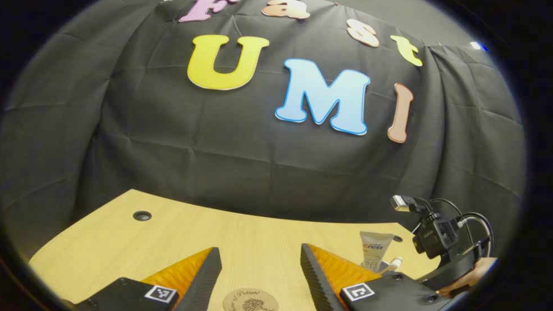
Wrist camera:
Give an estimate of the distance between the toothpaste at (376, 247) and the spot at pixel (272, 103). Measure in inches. 26.8
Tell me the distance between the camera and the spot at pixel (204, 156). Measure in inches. 27.7
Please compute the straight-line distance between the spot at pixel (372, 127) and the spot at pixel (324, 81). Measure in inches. 12.8
